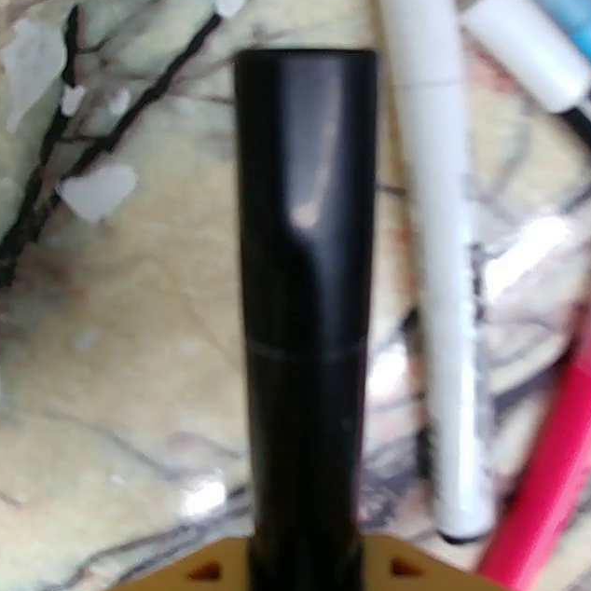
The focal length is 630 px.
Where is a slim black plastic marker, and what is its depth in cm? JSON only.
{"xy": [303, 105], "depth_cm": 5.4}
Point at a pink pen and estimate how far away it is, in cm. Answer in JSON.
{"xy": [571, 433], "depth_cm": 14.5}
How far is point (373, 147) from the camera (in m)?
0.058
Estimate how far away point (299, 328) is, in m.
0.062
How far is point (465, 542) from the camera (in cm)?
14.2
